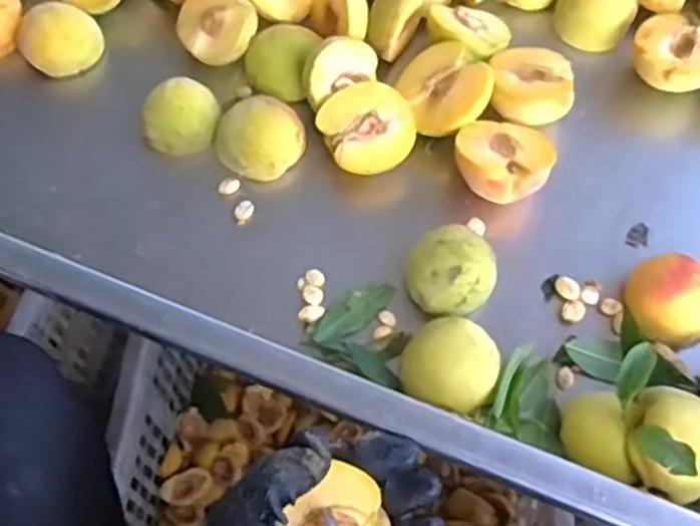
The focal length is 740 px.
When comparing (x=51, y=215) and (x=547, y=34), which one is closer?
(x=51, y=215)

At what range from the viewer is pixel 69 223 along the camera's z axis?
1.676ft

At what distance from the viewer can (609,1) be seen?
1.875 feet

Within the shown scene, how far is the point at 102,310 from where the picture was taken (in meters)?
0.42

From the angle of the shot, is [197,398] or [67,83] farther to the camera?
[197,398]

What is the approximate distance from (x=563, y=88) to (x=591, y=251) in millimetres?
118

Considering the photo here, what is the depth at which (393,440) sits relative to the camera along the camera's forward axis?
15.25 inches

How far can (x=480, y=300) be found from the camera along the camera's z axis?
466mm

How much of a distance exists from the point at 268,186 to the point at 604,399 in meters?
0.26

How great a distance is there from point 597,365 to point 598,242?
95 mm

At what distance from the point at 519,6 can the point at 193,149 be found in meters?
0.29

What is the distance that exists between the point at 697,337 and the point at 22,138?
48.8cm

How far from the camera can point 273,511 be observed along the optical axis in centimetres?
35.3

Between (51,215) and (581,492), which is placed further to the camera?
(51,215)

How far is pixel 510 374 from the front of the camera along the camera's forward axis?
1.466 feet

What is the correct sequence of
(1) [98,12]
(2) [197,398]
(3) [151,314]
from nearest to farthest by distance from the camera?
(3) [151,314]
(1) [98,12]
(2) [197,398]

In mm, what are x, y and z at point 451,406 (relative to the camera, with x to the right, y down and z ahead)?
(59, 83, 430)

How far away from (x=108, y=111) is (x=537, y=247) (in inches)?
13.18

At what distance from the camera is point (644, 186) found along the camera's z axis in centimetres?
53.3

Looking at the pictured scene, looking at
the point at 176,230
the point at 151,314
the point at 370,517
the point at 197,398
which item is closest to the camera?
the point at 370,517

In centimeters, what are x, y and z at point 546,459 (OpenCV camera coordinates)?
(10.4, 10.4, 39.1)

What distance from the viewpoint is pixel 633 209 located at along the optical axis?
0.52m

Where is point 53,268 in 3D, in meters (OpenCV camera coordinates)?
(-0.173, 0.003, 0.430)
